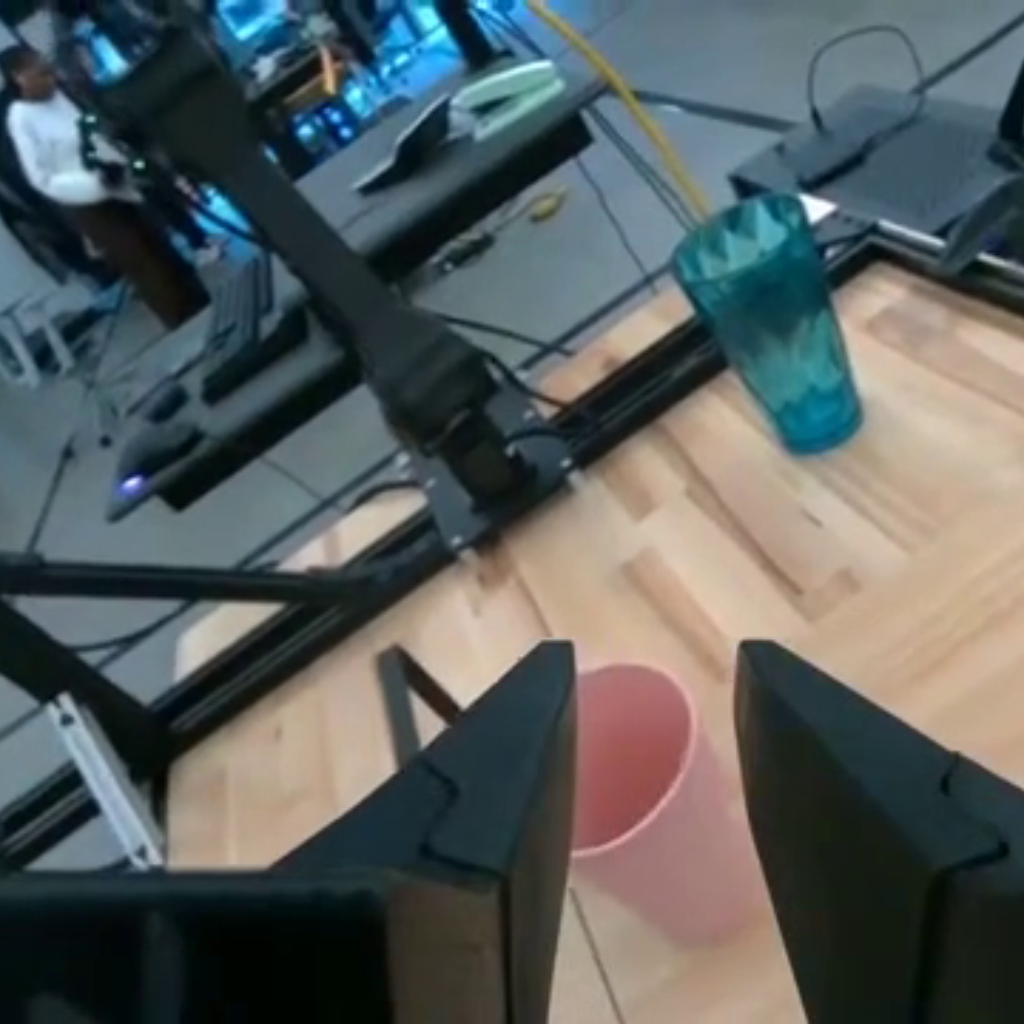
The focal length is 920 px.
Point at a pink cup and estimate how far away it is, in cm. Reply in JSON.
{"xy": [661, 849], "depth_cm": 31.8}
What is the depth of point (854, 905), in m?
0.073
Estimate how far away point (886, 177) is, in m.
1.301
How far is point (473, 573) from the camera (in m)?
0.735
